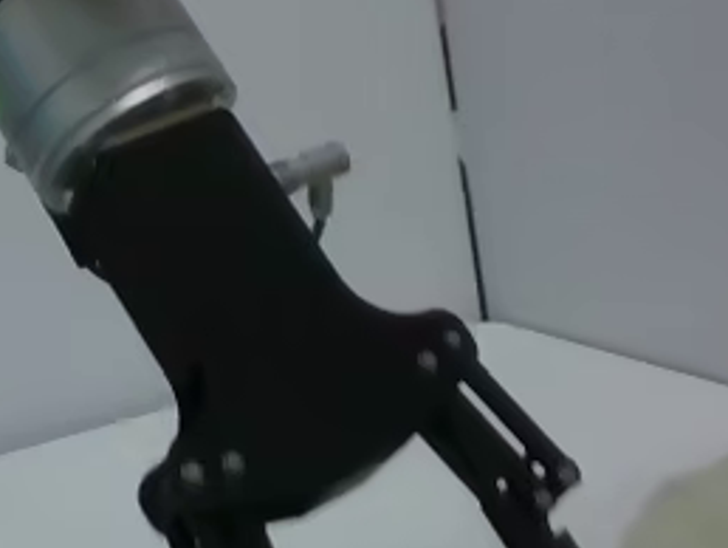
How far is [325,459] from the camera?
40.4cm

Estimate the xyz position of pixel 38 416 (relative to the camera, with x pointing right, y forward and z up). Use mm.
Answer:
(-187, 972, -83)

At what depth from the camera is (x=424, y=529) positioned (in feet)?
2.485

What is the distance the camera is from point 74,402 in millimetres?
980

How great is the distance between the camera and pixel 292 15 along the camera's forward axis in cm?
99.8

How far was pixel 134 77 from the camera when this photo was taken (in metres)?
0.410

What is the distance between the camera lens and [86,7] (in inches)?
16.44

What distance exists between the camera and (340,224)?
1035mm

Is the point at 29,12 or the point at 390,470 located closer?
the point at 29,12

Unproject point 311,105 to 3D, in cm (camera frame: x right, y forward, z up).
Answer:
(-3.1, 101.3, 10.0)

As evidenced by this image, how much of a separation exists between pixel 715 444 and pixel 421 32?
0.342m

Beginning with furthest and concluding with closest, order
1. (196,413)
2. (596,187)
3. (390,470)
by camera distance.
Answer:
(596,187)
(390,470)
(196,413)

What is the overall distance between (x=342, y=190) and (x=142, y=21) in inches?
24.15

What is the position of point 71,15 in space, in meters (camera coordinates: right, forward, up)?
(-0.072, 0.417, 0.064)

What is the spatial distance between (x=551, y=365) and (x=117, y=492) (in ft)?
0.844

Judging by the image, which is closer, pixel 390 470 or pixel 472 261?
pixel 390 470

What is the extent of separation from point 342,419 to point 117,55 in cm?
10.4

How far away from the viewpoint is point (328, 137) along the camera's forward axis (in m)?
1.021

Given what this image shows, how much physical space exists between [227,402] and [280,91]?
0.617 metres

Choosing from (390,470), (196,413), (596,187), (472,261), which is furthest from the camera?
(472,261)

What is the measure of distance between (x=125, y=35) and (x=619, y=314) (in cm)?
58.2

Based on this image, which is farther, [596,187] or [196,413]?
[596,187]

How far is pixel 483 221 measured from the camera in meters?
1.060
